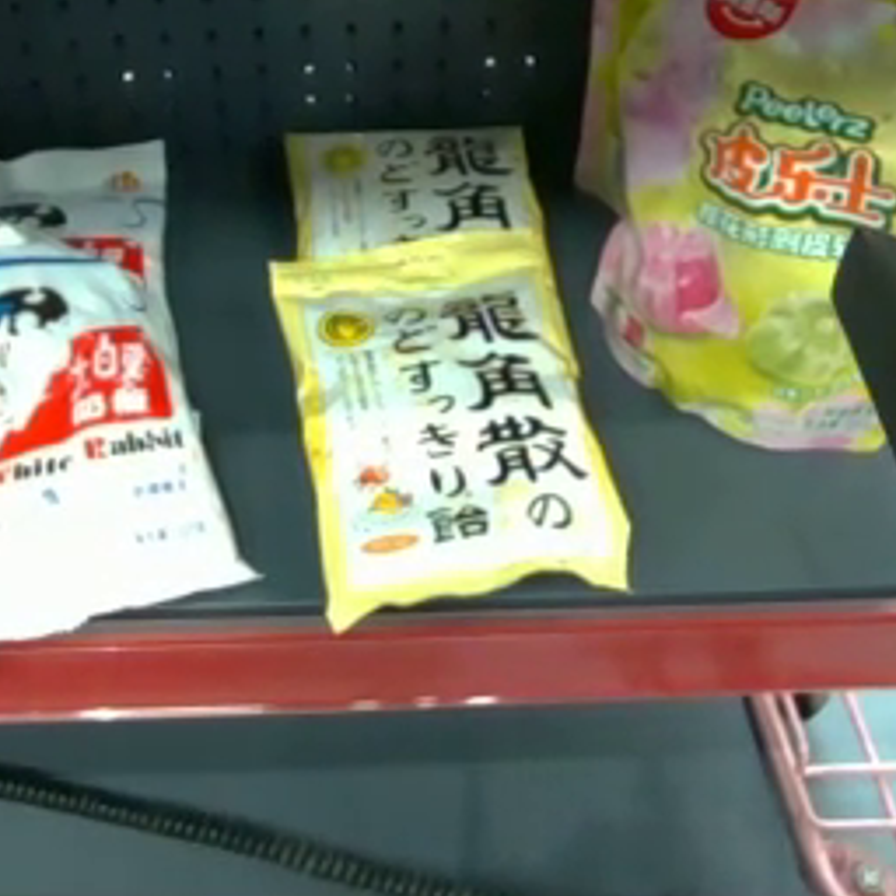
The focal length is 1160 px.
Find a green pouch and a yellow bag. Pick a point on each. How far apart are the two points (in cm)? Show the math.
Green pouch: pixel (792, 187), depth ≈ 39.0 cm
Yellow bag: pixel (463, 418), depth ≈ 43.4 cm
Difference in the image plane ≈ 13.4 cm
Depth difference = 43.4 - 39.0 = 4.4 cm
Distance = √(difference in the image plane² + depth difference²) = √(13.4² + 4.4²) = 14.1 cm
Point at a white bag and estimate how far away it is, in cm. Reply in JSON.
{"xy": [57, 418], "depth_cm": 40.7}
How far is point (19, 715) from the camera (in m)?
0.395
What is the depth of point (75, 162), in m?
0.527
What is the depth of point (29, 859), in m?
0.635
